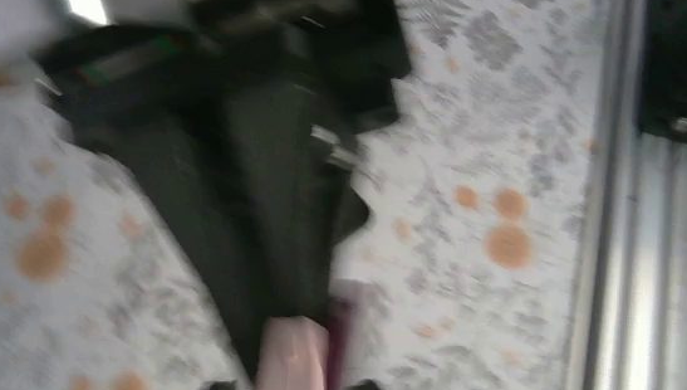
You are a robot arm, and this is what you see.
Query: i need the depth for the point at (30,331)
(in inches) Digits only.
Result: 16
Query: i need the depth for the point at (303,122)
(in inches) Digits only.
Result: 5
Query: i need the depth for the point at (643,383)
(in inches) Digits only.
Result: 17
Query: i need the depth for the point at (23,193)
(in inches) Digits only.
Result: 18
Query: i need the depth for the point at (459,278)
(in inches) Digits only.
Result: 18
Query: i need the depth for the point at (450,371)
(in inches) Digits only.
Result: 17
